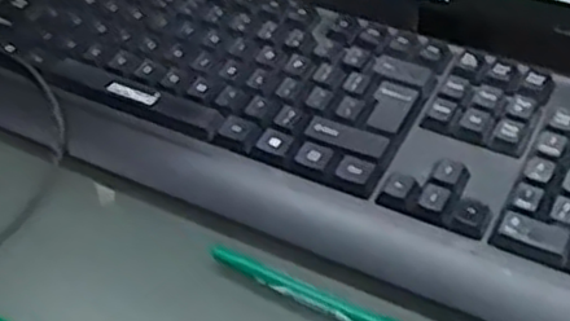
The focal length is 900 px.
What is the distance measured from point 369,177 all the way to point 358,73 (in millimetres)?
78

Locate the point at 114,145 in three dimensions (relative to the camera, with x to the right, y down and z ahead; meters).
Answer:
(-0.099, -0.009, 0.518)

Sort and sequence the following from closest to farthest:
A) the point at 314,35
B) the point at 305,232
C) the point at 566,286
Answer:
the point at 566,286 → the point at 305,232 → the point at 314,35

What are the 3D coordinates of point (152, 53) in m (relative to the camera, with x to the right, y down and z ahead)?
(-0.082, -0.066, 0.552)

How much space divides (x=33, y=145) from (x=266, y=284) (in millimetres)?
182

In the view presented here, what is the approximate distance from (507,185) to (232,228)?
14.5 centimetres

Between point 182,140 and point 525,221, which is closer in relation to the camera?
point 525,221

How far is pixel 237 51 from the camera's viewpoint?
0.540 metres

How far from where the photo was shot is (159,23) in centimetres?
57.4

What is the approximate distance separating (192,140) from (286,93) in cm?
6.1

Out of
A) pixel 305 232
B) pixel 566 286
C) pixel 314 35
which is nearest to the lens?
pixel 566 286

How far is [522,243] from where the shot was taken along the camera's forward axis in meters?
0.439

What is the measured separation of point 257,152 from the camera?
0.499 metres

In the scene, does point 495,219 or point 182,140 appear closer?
point 495,219

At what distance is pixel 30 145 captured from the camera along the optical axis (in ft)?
1.767

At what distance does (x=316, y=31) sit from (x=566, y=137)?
16.4 cm

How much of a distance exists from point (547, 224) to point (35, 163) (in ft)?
0.964

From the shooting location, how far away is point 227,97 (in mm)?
517

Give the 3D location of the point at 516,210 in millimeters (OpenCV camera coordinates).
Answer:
(115, 25, 449)

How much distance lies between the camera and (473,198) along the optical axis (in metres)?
0.458

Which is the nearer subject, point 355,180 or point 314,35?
point 355,180

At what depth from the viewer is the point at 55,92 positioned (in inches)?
21.33

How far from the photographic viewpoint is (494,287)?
0.436 metres
